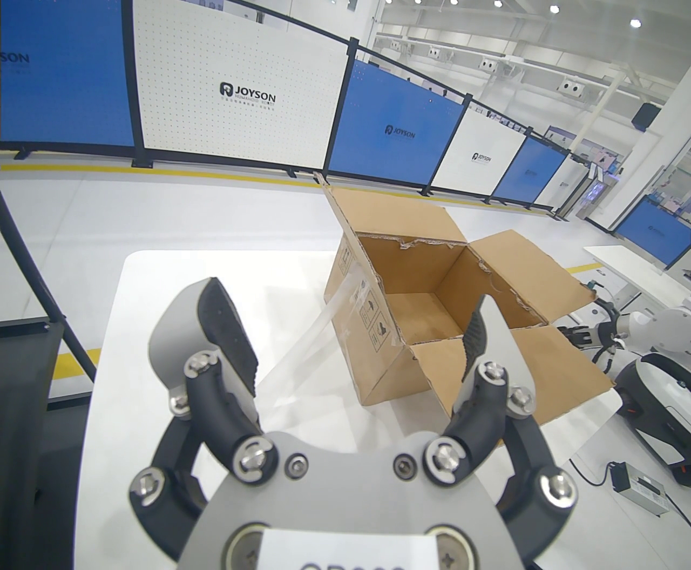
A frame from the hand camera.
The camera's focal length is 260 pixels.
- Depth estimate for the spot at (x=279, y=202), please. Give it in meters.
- The estimated depth of the spot at (x=279, y=202) from the camera is 2.09m.
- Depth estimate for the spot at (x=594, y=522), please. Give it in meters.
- The estimated depth of the spot at (x=594, y=522) from the camera is 0.89m.
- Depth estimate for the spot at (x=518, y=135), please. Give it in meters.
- The estimated depth of the spot at (x=518, y=135) from the camera is 3.24m.
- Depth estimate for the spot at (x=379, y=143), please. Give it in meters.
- The estimated depth of the spot at (x=379, y=143) from the camera is 2.60m.
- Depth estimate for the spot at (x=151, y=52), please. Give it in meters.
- The estimated depth of the spot at (x=151, y=52) from the camera is 1.51m.
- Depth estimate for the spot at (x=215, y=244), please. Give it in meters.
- The estimated depth of the spot at (x=215, y=244) from the camera is 1.51m.
